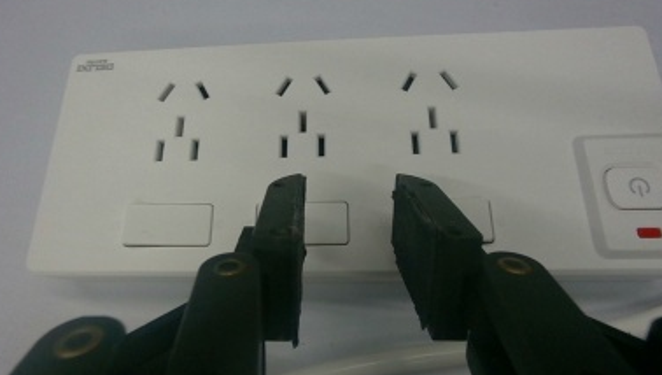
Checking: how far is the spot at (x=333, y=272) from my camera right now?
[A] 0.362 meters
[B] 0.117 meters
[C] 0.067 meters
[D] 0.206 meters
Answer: B
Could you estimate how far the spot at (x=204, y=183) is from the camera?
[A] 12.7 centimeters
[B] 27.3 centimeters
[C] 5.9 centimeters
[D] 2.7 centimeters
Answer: A
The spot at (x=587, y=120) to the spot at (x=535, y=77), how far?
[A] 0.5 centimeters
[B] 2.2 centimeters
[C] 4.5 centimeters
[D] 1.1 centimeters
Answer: B
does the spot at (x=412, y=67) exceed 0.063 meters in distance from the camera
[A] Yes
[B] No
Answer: A
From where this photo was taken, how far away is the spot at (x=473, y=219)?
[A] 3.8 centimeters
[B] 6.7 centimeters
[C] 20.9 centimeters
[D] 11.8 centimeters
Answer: D
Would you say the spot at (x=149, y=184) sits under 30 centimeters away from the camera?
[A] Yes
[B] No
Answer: A
